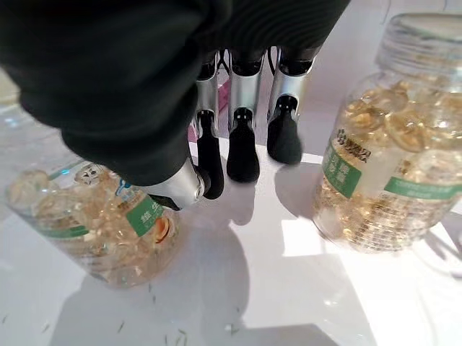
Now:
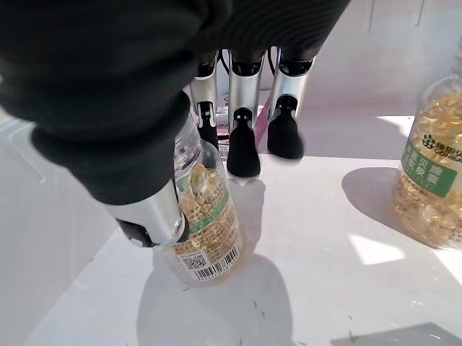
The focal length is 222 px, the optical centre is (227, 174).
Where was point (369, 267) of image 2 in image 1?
[273, 261]
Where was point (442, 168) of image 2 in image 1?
[349, 166]
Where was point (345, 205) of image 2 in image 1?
[270, 197]
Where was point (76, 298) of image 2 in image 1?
out of view
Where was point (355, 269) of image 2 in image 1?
[259, 262]
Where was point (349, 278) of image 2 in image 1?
[250, 271]
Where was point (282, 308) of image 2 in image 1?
[174, 296]
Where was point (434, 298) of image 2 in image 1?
[324, 300]
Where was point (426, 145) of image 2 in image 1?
[339, 140]
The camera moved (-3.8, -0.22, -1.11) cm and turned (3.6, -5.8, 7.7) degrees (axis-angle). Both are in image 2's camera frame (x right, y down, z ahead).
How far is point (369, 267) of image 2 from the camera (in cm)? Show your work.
Same point in image 1: (273, 261)
Lens distortion: small
Without the rotation = (273, 261) rotated by (-3.6, 5.8, -7.7) degrees = (312, 271)
Disparity in x = 312 − 369 = -57 px
Pixels from centre = 312 − 227 = 85 px
Depth = (focal length × move right − pixels from centre × move ahead) / disparity = (222 × (-3.8) − 85 × (-1.11)) / (-57) = (-843.6 − (-94.35)) / (-57) = -749.25 / (-57) = 13.1 cm
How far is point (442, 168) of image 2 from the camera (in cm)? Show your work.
Same point in image 1: (349, 166)
Lens distortion: small
Without the rotation = (349, 166) rotated by (-3.6, 5.8, -7.7) degrees = (378, 161)
Disparity in x = 378 − 442 = -64 px
Pixels from centre = 378 − 227 = 151 px
Depth = (focal length × move right − pixels from centre × move ahead) / disparity = (222 × (-3.8) − 151 × (-1.11)) / (-64) = (-843.6 − (-167.61)) / (-64) = -675.99 / (-64) = 10.6 cm
